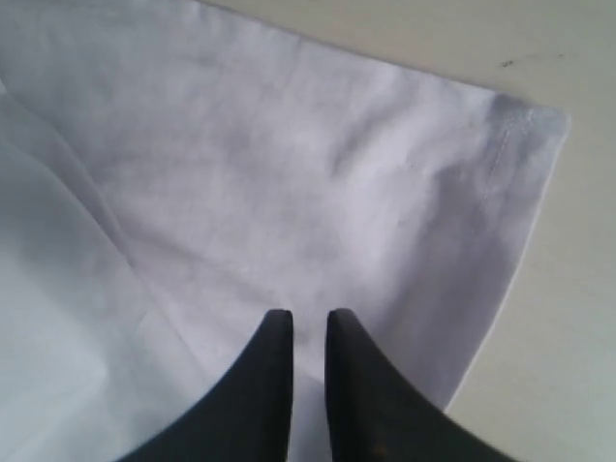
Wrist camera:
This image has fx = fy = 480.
- From the camera's point of view, is the surface at (137,346) or the surface at (261,415) farther away?
- the surface at (137,346)
- The surface at (465,41) is how far from the camera in cm?
- 18.3 cm
- Compute the depth of the surface at (117,160) in camera coordinates. Give it in cm.
- 19.2 cm
- is the surface at (190,32) further away than 10 cm from cam
(yes/no)
- yes
- I want to know how far the surface at (318,341) is from the camera. Give it in cm.
- 19.5 cm
